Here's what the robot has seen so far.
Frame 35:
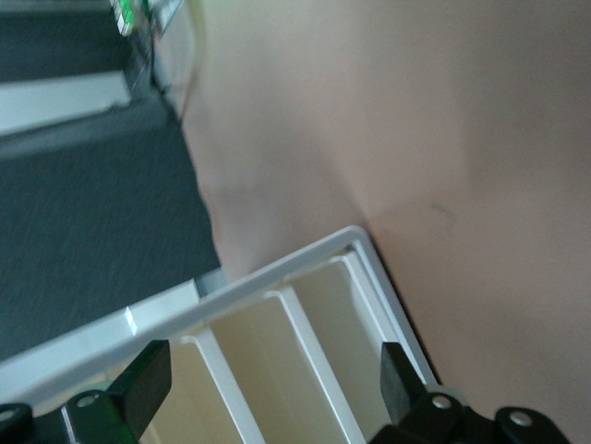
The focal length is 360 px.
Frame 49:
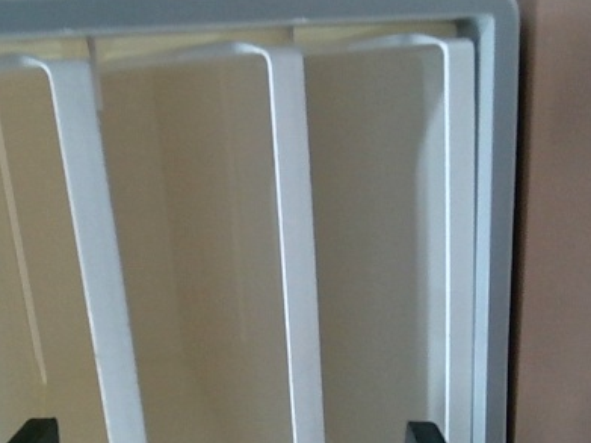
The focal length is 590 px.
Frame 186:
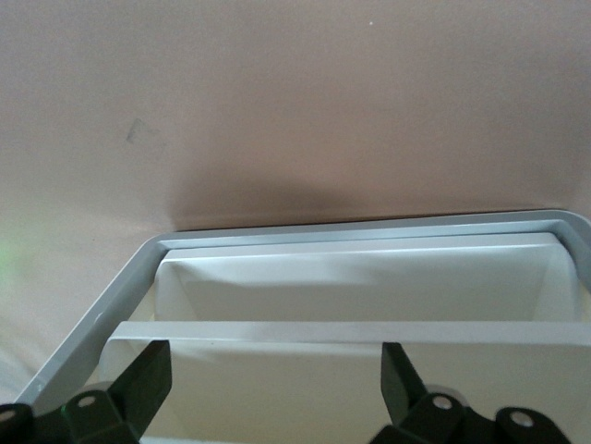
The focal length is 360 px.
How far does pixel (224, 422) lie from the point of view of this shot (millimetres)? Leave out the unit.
244
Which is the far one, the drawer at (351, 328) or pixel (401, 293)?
pixel (401, 293)
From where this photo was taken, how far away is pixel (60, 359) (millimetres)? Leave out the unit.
180
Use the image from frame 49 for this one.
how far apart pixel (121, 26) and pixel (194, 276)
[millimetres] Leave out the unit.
323
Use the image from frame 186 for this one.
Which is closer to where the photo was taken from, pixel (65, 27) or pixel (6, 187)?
pixel (65, 27)
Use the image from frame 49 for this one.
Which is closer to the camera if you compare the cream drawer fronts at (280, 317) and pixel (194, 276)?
cream drawer fronts at (280, 317)
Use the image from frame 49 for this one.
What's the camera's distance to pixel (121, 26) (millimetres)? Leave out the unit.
166
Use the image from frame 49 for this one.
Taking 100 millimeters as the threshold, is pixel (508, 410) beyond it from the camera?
yes
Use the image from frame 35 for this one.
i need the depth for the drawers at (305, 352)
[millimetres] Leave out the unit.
268
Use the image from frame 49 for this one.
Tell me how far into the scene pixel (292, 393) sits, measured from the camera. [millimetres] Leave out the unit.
216
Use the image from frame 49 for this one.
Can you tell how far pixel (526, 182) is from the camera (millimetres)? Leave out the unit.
227
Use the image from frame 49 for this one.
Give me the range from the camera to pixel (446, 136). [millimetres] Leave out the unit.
222
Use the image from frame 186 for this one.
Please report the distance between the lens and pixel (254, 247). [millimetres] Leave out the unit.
246
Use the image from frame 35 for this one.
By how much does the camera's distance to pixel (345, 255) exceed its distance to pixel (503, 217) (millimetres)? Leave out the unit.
93
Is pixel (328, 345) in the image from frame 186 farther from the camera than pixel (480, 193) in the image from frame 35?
no
